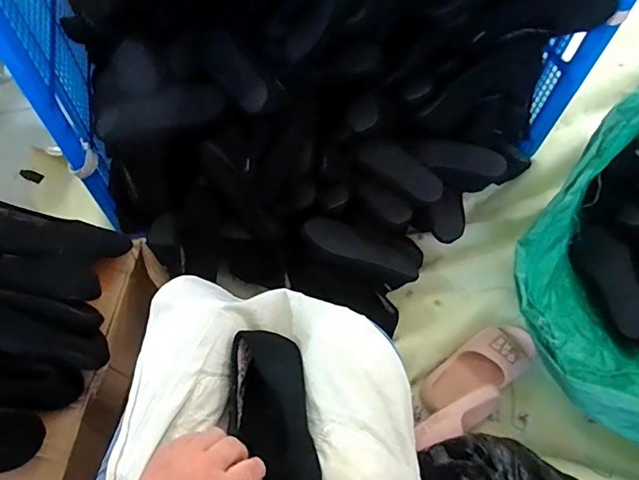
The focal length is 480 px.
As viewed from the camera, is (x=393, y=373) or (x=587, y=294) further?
(x=587, y=294)

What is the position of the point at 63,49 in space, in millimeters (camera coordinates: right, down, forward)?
(-474, -350, 850)

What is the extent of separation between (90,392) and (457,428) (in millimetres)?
598

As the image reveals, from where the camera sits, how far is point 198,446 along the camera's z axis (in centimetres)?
39.8

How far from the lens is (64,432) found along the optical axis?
0.626m

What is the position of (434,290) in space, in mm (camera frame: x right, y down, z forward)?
(242, 111, 1046)

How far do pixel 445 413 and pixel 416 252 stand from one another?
13.25 inches

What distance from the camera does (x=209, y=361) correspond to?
52.2 cm

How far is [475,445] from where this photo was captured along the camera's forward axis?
701 millimetres

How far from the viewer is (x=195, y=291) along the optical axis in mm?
569

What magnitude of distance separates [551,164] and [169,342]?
3.364 feet

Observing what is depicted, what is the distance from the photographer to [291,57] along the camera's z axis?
0.822 meters

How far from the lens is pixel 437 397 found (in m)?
0.923

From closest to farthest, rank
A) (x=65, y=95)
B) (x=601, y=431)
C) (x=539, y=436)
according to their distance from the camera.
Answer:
(x=65, y=95), (x=539, y=436), (x=601, y=431)

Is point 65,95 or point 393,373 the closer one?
point 393,373

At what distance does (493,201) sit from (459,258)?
0.590 ft

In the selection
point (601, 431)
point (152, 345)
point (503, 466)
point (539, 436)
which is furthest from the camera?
point (601, 431)

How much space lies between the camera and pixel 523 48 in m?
0.922

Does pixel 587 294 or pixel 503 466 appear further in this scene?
pixel 587 294

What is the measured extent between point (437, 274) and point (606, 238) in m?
0.363

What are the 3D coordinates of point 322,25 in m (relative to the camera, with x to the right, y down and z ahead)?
(0.002, -0.360, 0.817)

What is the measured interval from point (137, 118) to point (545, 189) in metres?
0.916

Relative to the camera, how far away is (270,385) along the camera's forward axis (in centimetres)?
52.0
